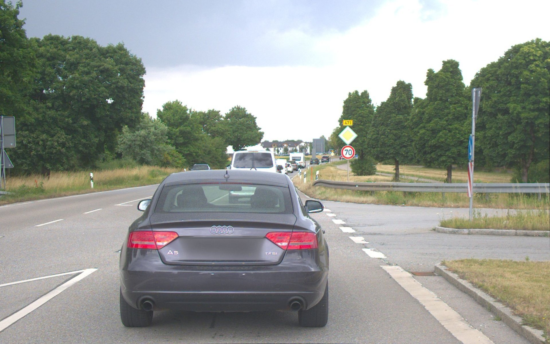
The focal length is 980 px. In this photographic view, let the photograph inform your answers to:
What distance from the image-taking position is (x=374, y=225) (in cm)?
2327

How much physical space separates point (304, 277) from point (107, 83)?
2341 inches

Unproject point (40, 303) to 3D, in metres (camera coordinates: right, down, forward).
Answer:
(-2.43, 1.40, 10.24)

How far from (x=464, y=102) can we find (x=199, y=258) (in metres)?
73.5

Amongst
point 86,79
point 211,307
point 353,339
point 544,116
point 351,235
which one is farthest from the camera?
point 86,79

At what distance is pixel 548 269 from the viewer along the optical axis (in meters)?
13.0

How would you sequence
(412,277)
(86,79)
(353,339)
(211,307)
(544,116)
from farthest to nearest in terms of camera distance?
(86,79), (544,116), (412,277), (353,339), (211,307)

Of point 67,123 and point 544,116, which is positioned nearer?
point 544,116

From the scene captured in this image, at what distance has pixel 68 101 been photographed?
65469mm

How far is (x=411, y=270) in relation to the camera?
1372cm

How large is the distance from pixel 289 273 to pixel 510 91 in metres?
55.8

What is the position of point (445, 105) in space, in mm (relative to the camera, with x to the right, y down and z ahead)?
(13874, -5053, 79176)

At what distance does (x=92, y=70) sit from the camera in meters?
65.5

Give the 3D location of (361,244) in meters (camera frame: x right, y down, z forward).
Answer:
(1.63, 1.39, 18.16)

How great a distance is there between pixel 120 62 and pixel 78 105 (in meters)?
9.41

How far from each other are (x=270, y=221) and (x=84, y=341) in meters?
1.87

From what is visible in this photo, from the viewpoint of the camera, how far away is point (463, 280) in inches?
463

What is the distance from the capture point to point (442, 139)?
78.3m

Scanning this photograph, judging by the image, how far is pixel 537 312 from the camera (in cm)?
893

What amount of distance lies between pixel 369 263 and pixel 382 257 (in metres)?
0.96

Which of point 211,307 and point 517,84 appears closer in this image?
point 211,307

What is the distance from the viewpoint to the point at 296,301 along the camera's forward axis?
769 cm
